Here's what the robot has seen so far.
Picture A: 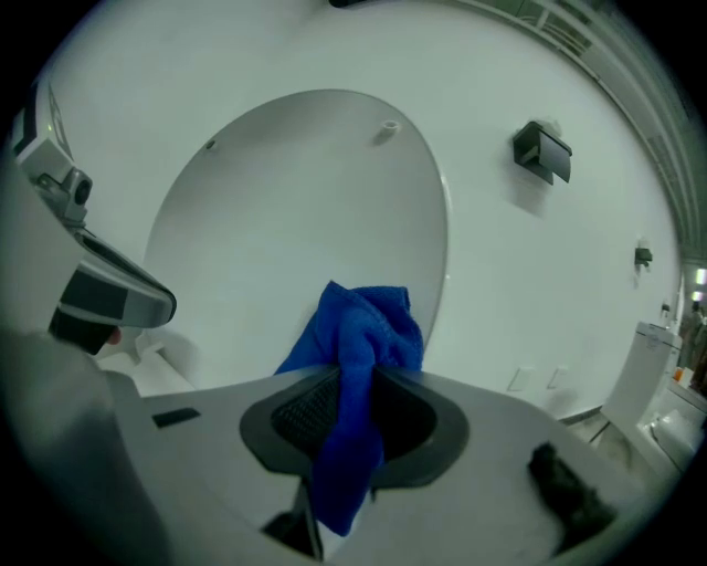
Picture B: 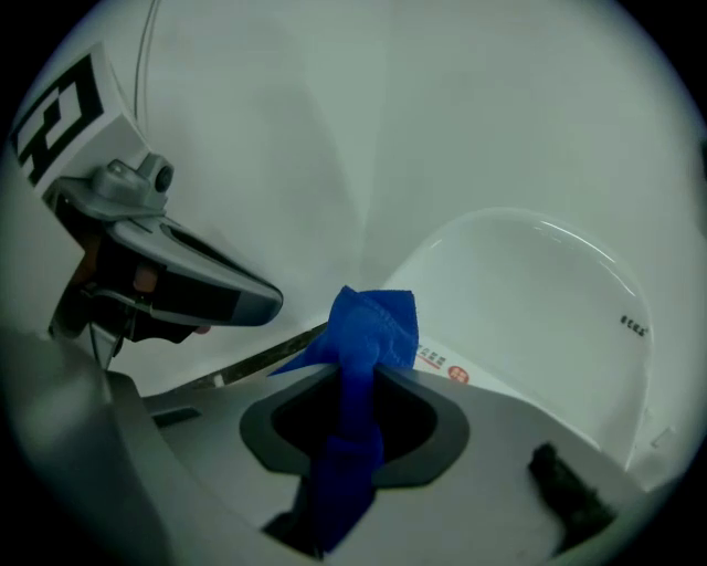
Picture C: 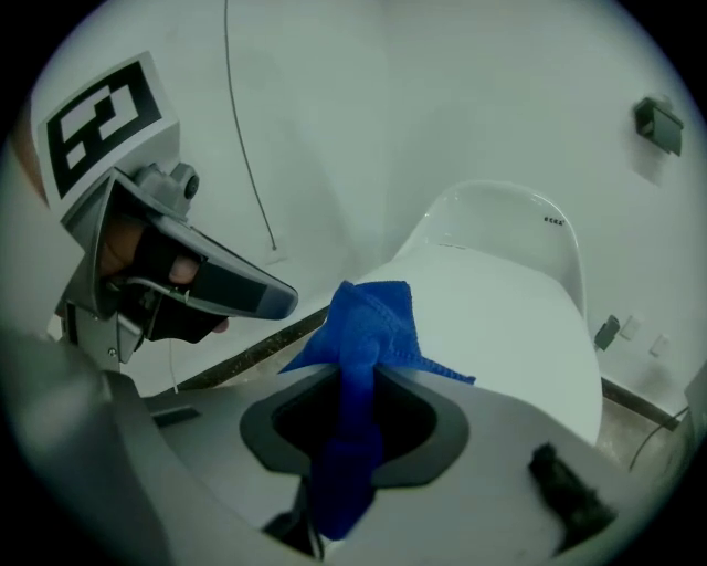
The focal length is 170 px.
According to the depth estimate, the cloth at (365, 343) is 0.10 m from the camera.
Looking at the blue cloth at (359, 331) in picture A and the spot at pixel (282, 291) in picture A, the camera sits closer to the blue cloth at (359, 331) in picture A.
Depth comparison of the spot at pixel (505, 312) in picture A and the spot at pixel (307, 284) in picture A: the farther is the spot at pixel (505, 312) in picture A.
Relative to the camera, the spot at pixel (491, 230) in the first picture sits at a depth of 0.36 m.
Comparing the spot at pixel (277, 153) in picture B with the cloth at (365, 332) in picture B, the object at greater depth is the spot at pixel (277, 153) in picture B.
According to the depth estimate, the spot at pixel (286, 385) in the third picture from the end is 0.07 m from the camera.
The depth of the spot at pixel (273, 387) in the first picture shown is 0.07 m.
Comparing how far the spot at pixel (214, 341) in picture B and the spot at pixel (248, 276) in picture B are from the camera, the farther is the spot at pixel (214, 341) in picture B.
